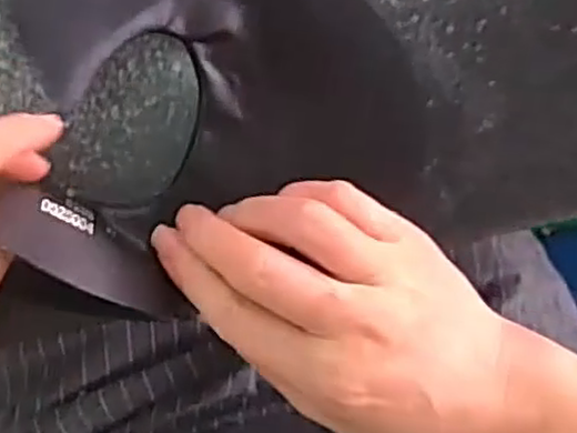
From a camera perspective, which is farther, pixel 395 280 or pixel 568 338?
pixel 568 338

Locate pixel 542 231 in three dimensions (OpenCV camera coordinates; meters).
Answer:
(0.343, 0.015, 1.140)

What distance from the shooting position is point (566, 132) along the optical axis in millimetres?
304

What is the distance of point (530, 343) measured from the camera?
30.1cm

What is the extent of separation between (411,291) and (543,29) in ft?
0.377

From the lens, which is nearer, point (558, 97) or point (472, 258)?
point (558, 97)

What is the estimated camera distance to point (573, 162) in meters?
0.306

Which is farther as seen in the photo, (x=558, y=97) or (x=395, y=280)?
(x=558, y=97)

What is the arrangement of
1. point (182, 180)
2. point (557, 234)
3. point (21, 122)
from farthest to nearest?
point (557, 234), point (182, 180), point (21, 122)

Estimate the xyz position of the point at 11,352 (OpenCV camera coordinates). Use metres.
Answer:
(-0.150, 0.074, 0.416)

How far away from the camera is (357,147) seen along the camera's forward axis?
0.294m

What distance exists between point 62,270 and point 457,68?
0.164 meters

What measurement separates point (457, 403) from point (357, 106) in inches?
4.26

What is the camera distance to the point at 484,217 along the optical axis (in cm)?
30.9

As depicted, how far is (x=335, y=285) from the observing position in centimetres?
25.9

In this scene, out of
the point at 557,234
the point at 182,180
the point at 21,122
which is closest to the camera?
the point at 21,122

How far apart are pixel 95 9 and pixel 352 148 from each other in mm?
113

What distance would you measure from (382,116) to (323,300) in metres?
0.076

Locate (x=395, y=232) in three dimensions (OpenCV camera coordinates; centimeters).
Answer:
(3.6, 0.5, 28.0)

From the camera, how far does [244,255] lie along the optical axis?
10.23 inches

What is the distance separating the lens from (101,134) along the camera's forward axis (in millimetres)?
292

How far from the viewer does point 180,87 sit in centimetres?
29.2

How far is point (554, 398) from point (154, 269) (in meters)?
0.146
